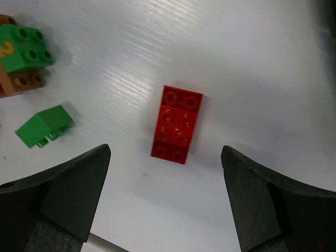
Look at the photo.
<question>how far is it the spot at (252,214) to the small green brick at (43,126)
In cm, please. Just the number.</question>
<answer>16.9</answer>
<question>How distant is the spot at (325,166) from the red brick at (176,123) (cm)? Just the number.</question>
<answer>13.7</answer>
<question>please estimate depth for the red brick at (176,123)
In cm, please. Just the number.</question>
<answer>17.0</answer>
